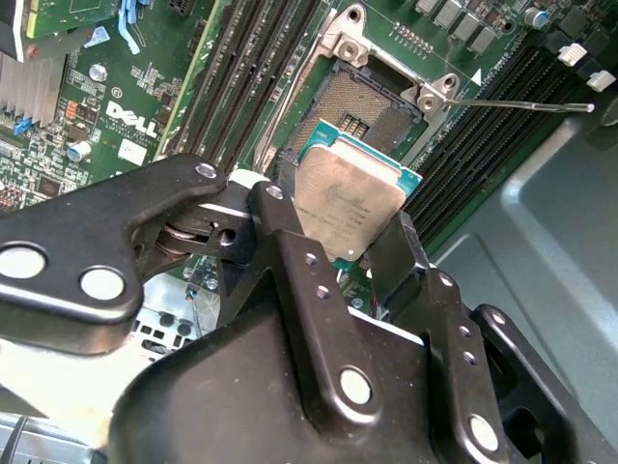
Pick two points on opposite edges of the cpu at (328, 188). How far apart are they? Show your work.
True span ≈ 4.2 cm
Edges: (296, 169), (387, 224)
Span in the image = √((387 - 296)² + (224 - 169)²) = 106 px
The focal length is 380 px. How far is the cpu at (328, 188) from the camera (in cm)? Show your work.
Distance = focal length · true span / span in the image = 380 · 4.2 / 106 = 15.1 cm
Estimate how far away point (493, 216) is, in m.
0.214
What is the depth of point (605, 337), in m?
0.137
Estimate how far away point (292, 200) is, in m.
0.112
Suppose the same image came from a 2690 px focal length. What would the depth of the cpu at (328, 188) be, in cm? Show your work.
Distance = focal length · true span / span in the image = 2690 · 4.2 / 106 = 106.6 cm
